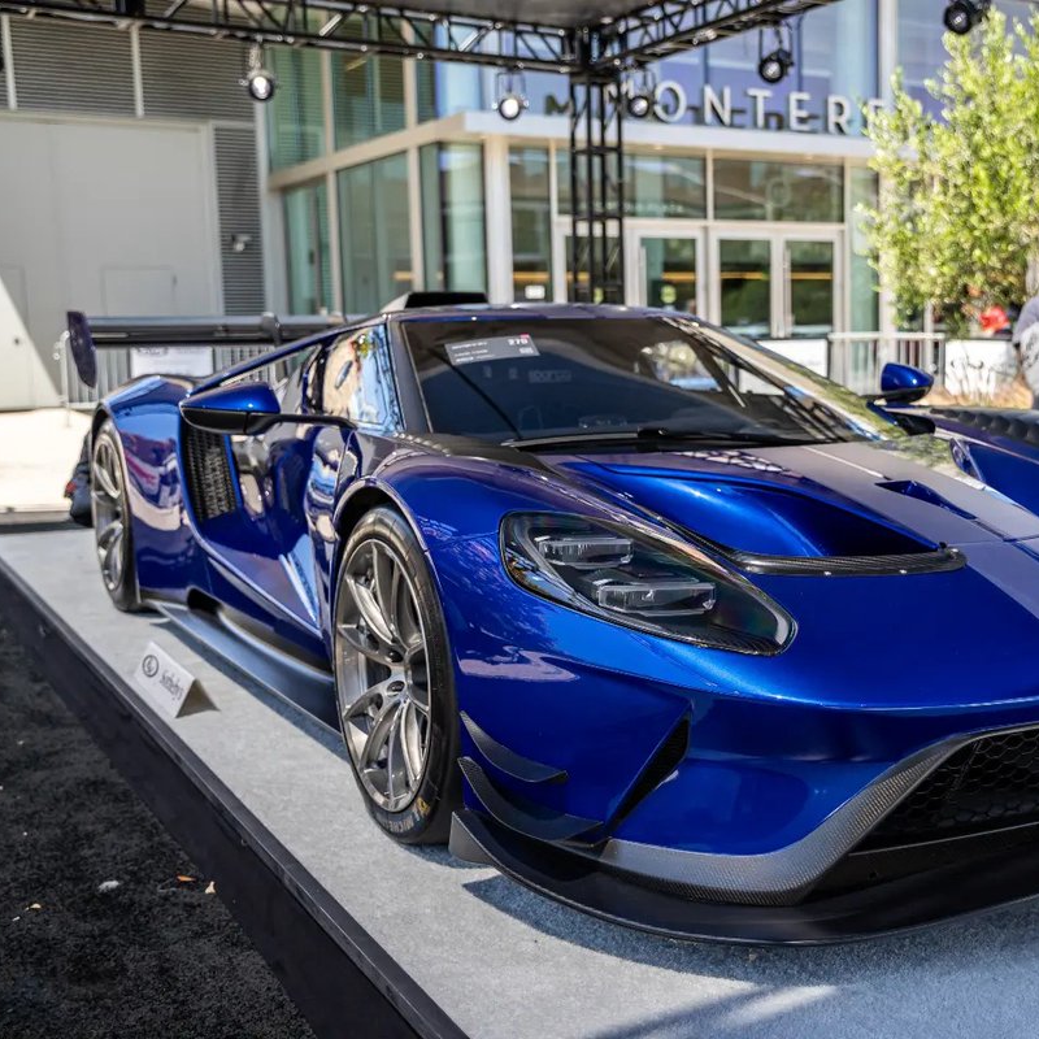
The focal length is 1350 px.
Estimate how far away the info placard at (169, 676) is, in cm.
367.0
